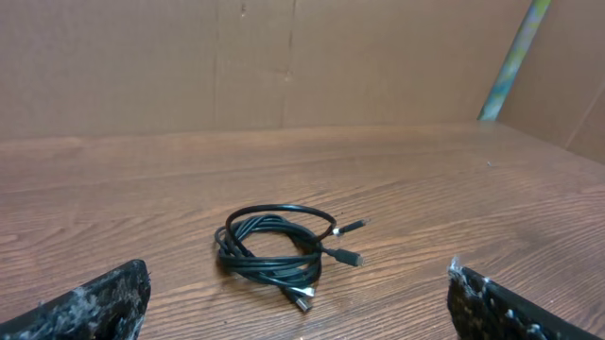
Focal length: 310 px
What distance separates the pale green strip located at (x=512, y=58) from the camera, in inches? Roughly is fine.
36in.
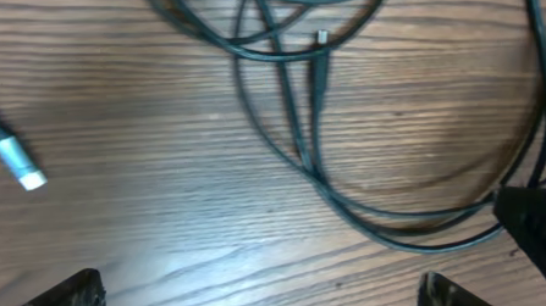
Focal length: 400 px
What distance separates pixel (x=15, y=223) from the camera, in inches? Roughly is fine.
8in.
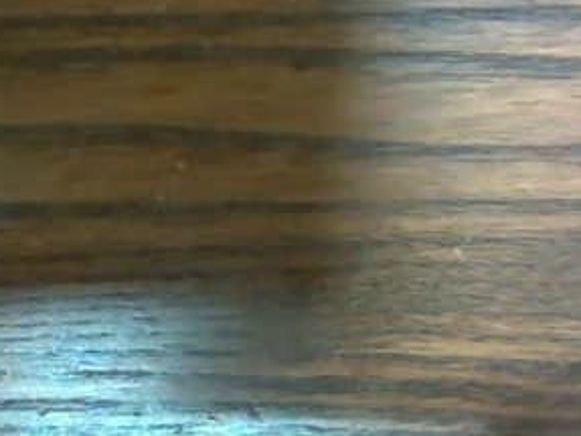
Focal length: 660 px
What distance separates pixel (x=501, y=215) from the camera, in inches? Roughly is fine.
3in.
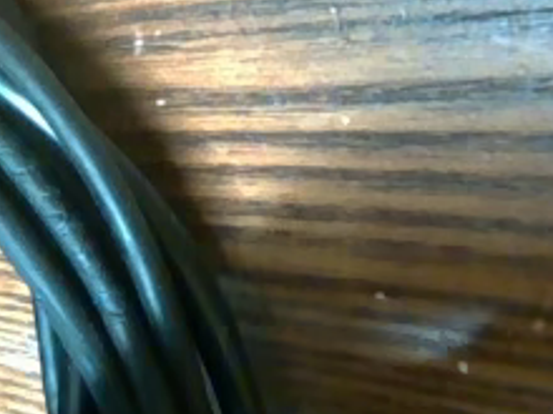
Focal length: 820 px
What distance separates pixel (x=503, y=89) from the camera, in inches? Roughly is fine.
3in.
